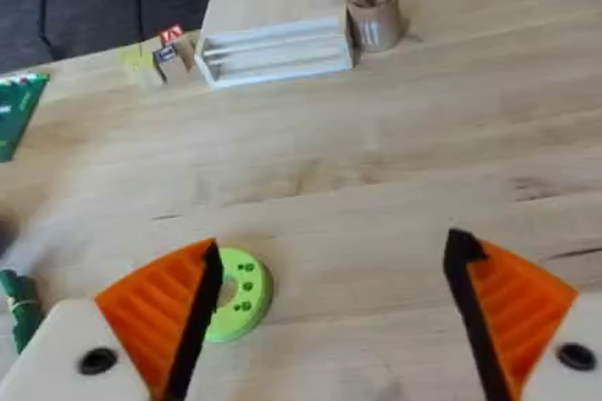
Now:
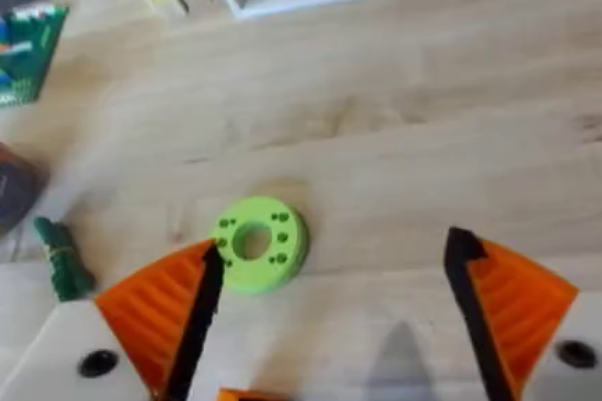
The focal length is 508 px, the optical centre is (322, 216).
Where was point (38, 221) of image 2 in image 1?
[3, 274]
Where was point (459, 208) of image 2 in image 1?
[411, 259]
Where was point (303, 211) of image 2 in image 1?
[267, 263]
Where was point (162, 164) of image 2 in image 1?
[133, 219]
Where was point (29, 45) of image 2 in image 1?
[8, 108]
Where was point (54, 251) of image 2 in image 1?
[18, 304]
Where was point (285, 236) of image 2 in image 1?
[250, 285]
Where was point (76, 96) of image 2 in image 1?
[51, 156]
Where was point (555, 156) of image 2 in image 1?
[494, 212]
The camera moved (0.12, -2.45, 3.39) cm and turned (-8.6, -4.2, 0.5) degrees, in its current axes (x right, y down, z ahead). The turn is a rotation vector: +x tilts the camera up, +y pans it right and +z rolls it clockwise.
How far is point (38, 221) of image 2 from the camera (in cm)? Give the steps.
Match in image 1: (3, 274)
Lens distortion: small
Without the rotation = (3, 274) rotated by (8.6, 4.2, -0.5) degrees = (55, 199)
Disparity in y = 199 - 221 = -22 px
Pixels from centre = 199 - 216 = -17 px
Depth = (focal length * move down - pixels from centre * move ahead) / disparity = (508 * (-2.45) - (-17) * 3.39) / (-22) = (-1244.6 - (-57.63)) / (-22) = -1186.97 / (-22) = 54.0 cm
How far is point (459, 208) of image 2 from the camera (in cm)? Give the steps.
Match in image 1: (411, 259)
Lens distortion: small
Without the rotation = (411, 259) rotated by (8.6, 4.2, -0.5) degrees = (450, 182)
Disparity in y = 182 - 208 = -26 px
Pixels from centre = 182 - 216 = -34 px
Depth = (focal length * move down - pixels from centre * move ahead) / disparity = (508 * (-2.45) - (-34) * 3.39) / (-26) = (-1244.6 - (-115.26)) / (-26) = -1129.34 / (-26) = 43.4 cm
